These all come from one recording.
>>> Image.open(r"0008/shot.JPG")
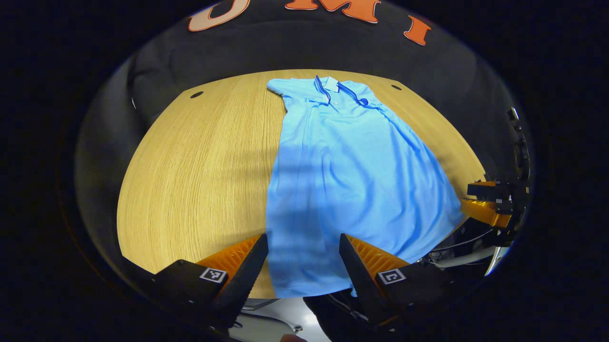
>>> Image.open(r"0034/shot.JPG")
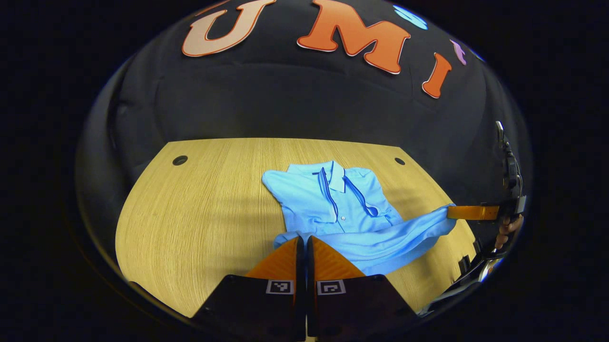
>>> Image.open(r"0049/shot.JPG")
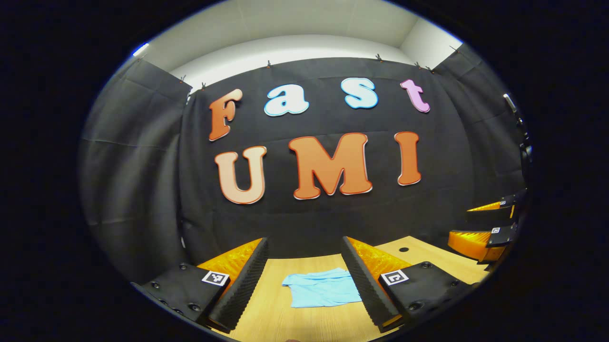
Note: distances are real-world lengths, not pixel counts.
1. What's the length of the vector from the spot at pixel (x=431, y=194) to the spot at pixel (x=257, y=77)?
Taking depth into account, the spot at pixel (x=431, y=194) and the spot at pixel (x=257, y=77) are 52.8in apart.
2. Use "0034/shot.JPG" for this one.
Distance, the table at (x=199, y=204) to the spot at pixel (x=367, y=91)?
The Euclidean distance from the table at (x=199, y=204) to the spot at pixel (x=367, y=91) measures 24.6in.
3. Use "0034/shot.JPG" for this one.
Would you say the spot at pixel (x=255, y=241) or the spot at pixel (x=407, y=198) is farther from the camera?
Seen from the camera, of the spot at pixel (x=255, y=241) and the spot at pixel (x=407, y=198) the further one is the spot at pixel (x=407, y=198).
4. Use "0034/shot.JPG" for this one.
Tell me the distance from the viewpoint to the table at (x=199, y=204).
The z-distance from the camera to the table at (x=199, y=204) is 11.0in.
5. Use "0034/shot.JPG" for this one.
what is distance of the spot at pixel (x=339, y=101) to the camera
The camera is separated from the spot at pixel (x=339, y=101) by 18.0in.
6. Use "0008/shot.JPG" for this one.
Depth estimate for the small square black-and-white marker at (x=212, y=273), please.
Relative to the camera, the small square black-and-white marker at (x=212, y=273) sits at a depth of 2.4in.
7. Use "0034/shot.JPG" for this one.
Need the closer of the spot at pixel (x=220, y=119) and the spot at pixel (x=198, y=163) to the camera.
Between the spot at pixel (x=220, y=119) and the spot at pixel (x=198, y=163), the one more in the foreground is the spot at pixel (x=198, y=163).
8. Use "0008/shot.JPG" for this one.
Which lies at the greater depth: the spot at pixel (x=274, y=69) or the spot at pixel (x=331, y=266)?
Of the spot at pixel (x=274, y=69) and the spot at pixel (x=331, y=266), the one sitting further away is the spot at pixel (x=274, y=69).
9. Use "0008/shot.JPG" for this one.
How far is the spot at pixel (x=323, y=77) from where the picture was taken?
The camera sees the spot at pixel (x=323, y=77) at a depth of 16.9in.
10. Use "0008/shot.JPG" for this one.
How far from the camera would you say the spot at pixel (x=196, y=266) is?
Seen from the camera, the spot at pixel (x=196, y=266) lies at a depth of 2.5in.
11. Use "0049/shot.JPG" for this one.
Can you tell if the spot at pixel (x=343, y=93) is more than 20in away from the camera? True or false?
true
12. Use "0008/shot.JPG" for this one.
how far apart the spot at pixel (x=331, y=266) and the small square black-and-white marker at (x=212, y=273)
Going straight from the spot at pixel (x=331, y=266) to the small square black-and-white marker at (x=212, y=273) covers 5.5in.
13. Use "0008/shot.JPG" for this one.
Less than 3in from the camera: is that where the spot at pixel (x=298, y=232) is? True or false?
false
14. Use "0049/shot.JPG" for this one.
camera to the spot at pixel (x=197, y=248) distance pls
The z-distance from the camera to the spot at pixel (x=197, y=248) is 27.3in.
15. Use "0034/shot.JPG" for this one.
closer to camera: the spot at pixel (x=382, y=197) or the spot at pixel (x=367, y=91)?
Of the spot at pixel (x=382, y=197) and the spot at pixel (x=367, y=91), the shallower in depth is the spot at pixel (x=382, y=197).
